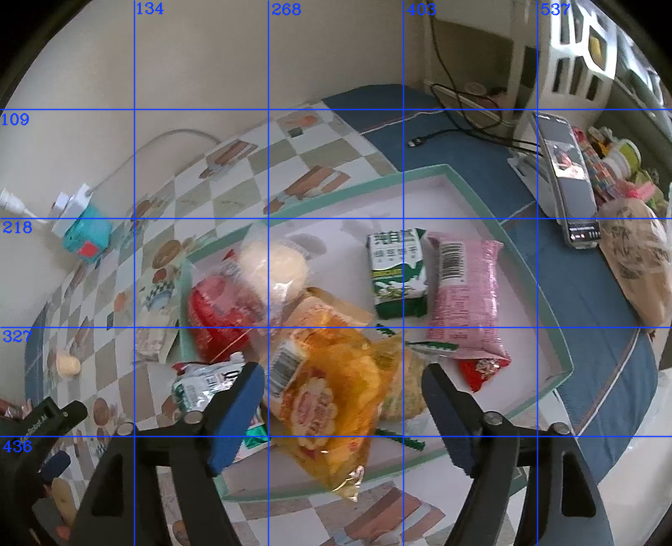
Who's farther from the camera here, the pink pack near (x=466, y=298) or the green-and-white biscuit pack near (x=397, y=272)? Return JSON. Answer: {"estimate": "green-and-white biscuit pack"}
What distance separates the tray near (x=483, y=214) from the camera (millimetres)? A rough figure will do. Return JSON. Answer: {"estimate_mm": 204}
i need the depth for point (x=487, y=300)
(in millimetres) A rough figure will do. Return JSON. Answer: {"estimate_mm": 157}
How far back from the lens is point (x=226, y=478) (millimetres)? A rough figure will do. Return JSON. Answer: {"estimate_mm": 164}
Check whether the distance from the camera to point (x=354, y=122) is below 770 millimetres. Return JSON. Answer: {"estimate": true}
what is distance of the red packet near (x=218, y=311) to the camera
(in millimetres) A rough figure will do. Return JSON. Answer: {"estimate_mm": 169}
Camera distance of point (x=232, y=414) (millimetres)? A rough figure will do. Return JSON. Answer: {"estimate_mm": 77}
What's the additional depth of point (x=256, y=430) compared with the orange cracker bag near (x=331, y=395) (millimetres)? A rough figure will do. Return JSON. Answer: {"estimate_mm": 21}
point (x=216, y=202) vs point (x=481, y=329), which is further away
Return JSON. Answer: {"estimate": "point (x=216, y=202)"}
